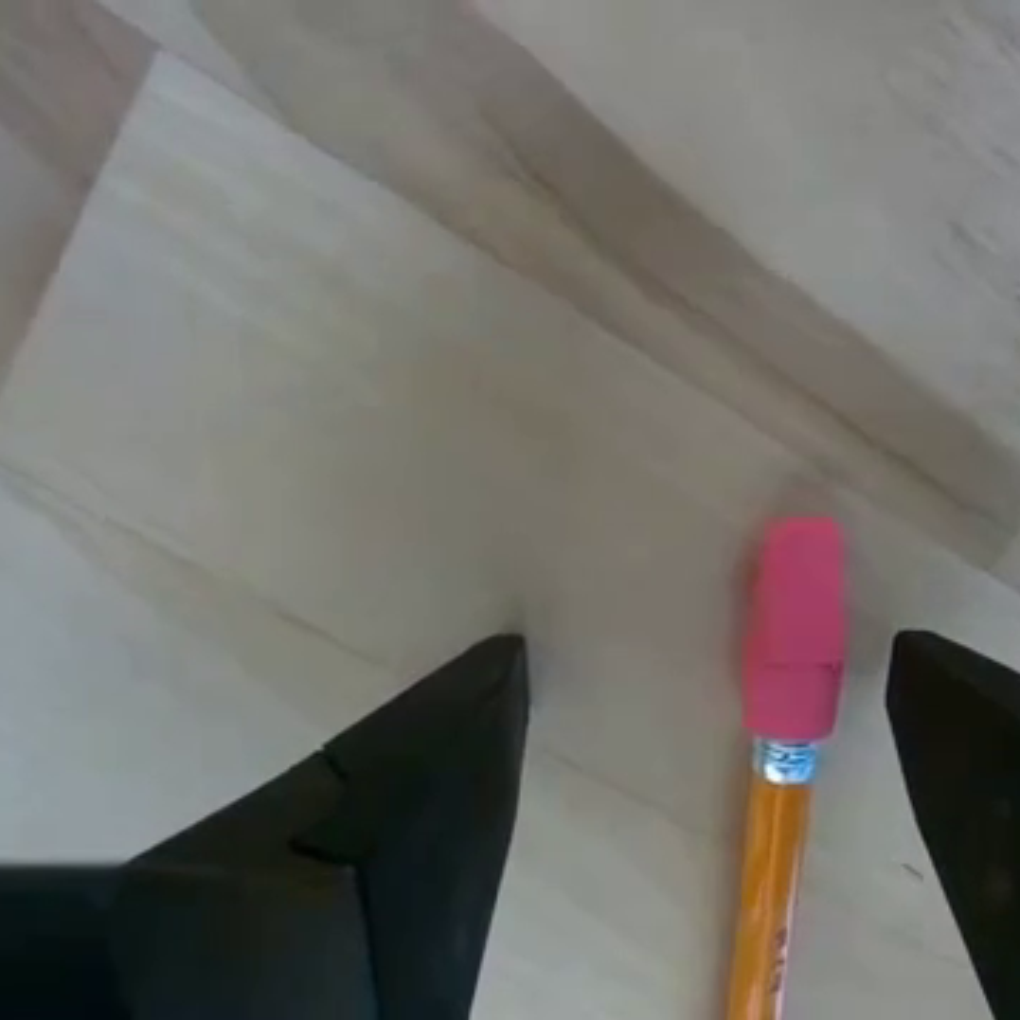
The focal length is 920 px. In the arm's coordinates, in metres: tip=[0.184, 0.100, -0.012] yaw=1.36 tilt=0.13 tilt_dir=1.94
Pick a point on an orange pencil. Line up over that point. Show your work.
Orange pencil: pixel (777, 768)
Spot straight below the gripper: (693, 669)
Error right in the image: about 0.010 m
Error up in the image: about -0.012 m
Image right, in the arm's axes = (cos(yaw), sin(yaw)) = (cos(1.36), sin(1.36)) = (0.209, 0.978)
Image up, in the arm's axes = (-sin(yaw), cos(yaw)) = (-0.978, 0.209)
Move = error right * image right + error up * image up = 0.010 * (0.209, 0.978) + (-0.012) * (-0.978, 0.209) = (0.014, 0.007) m
Goal = tip + move = (0.184, 0.100) + (0.014, 0.007) = (0.198, 0.107) m
Length of the move = sqrt(0.014^2 + 0.007^2) = 0.016 m
Lined up already (within 0.02 m)? 0.016 < 0.02, so yes
